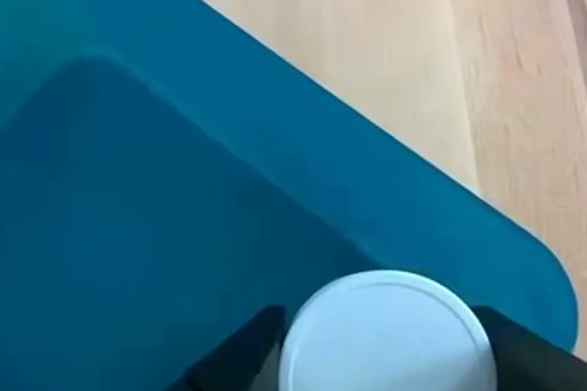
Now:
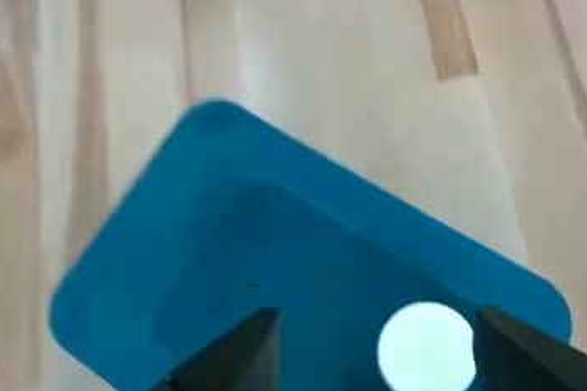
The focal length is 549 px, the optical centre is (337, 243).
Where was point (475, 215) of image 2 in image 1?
[414, 142]
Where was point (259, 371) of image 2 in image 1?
on the gripper
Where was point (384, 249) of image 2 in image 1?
[274, 172]
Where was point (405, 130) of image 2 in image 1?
[329, 9]
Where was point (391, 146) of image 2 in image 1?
[306, 29]
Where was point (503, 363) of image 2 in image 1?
on the gripper
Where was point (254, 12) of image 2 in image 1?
out of view
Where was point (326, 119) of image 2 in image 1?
out of view
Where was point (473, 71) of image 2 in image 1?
out of view
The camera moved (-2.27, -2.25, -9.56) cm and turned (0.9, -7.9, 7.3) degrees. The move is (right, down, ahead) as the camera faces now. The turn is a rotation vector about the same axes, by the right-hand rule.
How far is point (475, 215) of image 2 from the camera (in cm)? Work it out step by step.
Match in image 1: (414, 142)
Lens distortion: small
Without the rotation = (414, 142) rotated by (-0.9, 7.9, -7.3) degrees = (479, 134)
Shift in y = 134 − 215 = -81 px
Pixels from centre = 134 − 243 = -109 px
Depth = (focal length × move down − pixels from centre × move ahead) ÷ shift = (549 × (-2.25) − (-109) × (-9.56)) ÷ (-81) = (-1235.25 − 1042.04) ÷ (-81) = -2277.29 ÷ (-81) = 28.1 cm
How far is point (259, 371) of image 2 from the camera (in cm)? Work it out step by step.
Match in image 1: it moves with the camera, so can't triangulate
Depth ≈ 8.2 cm
